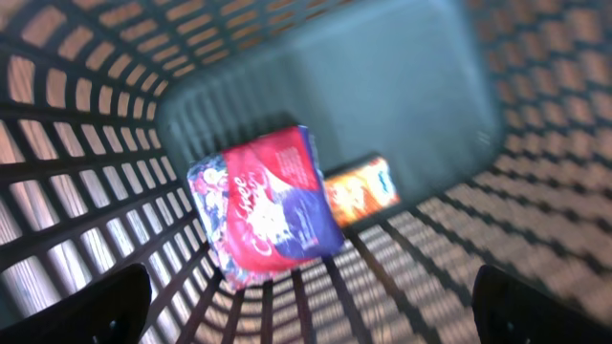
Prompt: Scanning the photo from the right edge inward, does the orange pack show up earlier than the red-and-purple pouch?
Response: yes

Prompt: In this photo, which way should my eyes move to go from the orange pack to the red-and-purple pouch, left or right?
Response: left

